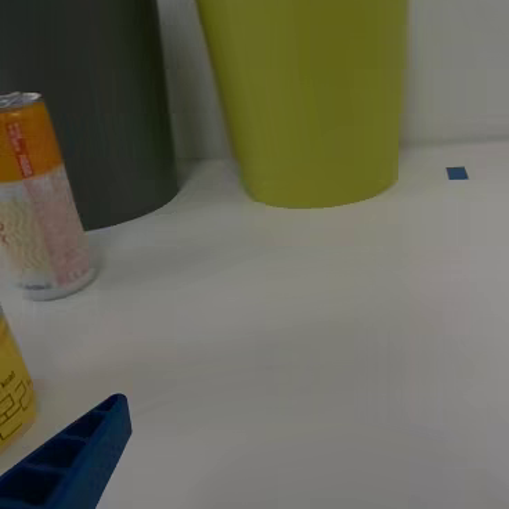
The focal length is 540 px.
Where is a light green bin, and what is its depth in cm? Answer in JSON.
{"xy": [307, 42], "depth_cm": 42.2}
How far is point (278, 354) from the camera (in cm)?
30.4
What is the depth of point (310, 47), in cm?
42.4
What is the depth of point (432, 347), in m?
0.300
